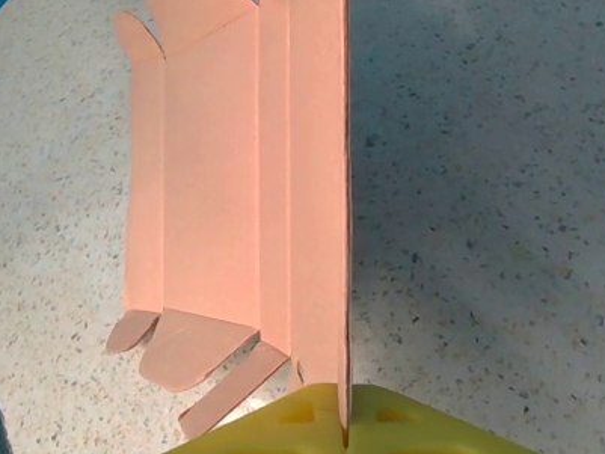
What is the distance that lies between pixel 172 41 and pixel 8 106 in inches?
10.89

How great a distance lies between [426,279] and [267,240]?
3.10 inches

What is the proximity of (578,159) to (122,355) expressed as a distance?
266 mm

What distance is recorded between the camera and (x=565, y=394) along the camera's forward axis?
0.23 meters

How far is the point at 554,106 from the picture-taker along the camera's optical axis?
10.57 inches

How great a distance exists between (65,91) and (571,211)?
40.1cm

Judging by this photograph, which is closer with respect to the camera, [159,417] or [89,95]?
[159,417]

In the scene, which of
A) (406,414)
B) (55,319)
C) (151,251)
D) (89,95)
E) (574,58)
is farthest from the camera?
(89,95)

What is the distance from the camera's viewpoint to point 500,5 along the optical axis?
0.30 m

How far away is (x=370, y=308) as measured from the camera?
0.28m

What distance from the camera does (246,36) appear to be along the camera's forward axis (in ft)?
0.87

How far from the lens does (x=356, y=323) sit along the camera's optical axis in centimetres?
28.3

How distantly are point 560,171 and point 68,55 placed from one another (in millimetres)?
417

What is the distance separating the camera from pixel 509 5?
300 millimetres

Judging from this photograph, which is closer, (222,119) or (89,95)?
(222,119)

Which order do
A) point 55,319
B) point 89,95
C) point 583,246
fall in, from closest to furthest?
point 583,246, point 55,319, point 89,95

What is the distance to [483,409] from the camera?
240 millimetres

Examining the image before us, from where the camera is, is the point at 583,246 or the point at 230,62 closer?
the point at 583,246

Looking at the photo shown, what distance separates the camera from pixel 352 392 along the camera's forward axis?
8.7 cm

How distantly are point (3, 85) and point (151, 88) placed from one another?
270 mm

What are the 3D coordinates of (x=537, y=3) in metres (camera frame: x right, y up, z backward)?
(0.122, 0.115, -0.292)

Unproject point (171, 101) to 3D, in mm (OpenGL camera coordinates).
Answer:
(-71, 68, -323)

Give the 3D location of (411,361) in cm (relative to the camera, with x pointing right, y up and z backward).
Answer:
(4.8, -5.9, -26.2)
